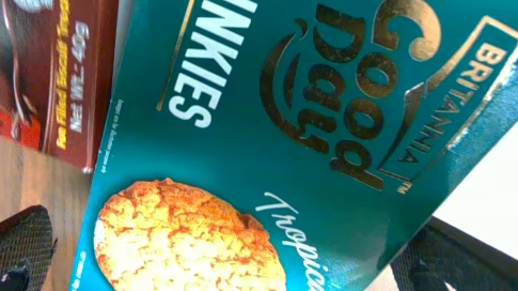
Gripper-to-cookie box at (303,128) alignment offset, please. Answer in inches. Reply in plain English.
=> Pointing the fingers straight at the cookie box at (303,128) calls for a shift of 0.7 in to the right and 1.5 in up.
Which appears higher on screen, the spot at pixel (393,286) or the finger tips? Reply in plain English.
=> In the picture, the finger tips appear higher than the spot at pixel (393,286).
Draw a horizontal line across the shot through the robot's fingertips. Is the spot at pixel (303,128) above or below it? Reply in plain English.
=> In the shot, the spot at pixel (303,128) is above the robot's fingertips.
